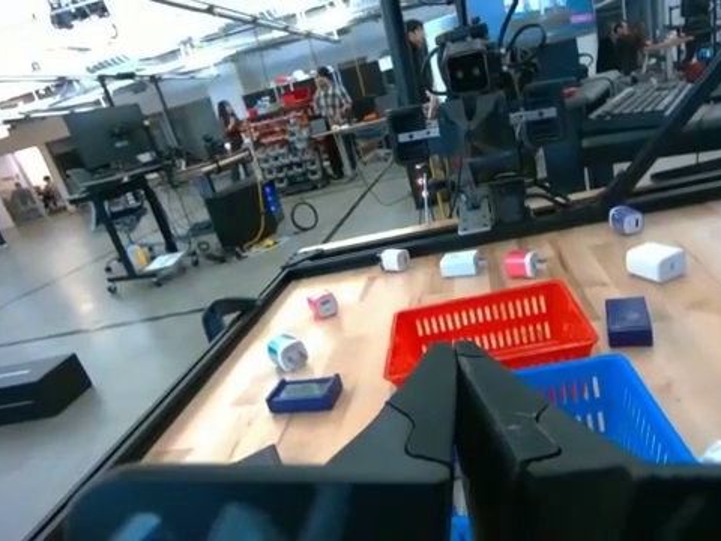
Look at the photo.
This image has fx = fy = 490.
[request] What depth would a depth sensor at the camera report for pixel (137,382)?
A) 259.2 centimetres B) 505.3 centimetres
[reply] A
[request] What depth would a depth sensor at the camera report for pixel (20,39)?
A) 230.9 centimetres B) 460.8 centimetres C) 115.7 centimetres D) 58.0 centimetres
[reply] B
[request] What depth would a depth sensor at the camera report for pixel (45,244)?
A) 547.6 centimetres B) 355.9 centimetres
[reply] A
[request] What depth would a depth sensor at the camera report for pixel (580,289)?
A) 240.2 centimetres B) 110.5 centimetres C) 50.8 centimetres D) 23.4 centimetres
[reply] C
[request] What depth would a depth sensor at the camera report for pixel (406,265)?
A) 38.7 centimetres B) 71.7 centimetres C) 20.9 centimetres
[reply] B
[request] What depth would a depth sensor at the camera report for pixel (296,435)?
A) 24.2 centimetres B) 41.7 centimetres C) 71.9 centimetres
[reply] B
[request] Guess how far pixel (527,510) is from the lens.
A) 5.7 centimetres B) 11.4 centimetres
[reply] A
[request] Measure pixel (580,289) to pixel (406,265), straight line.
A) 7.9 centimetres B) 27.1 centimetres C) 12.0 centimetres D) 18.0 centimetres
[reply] B
